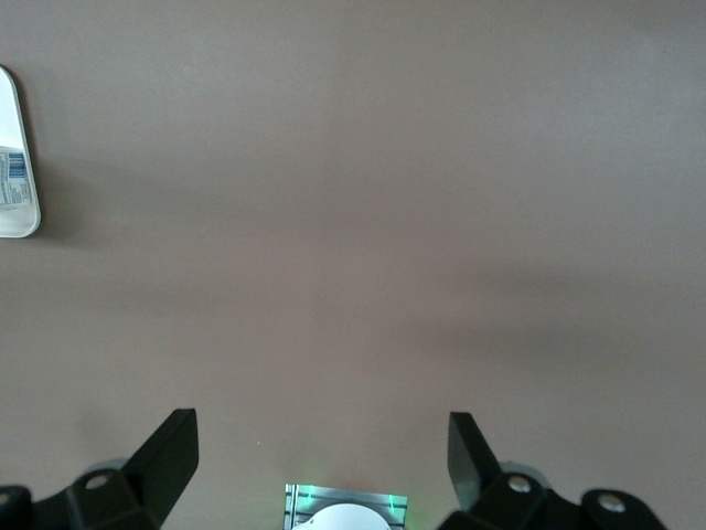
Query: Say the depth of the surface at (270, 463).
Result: 67.1 cm.
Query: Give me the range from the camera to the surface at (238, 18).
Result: 50.0 cm.
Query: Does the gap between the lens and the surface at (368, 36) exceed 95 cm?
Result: No.
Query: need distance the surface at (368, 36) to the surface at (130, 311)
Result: 48.9 cm.
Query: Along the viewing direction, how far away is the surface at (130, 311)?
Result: 60.9 cm.
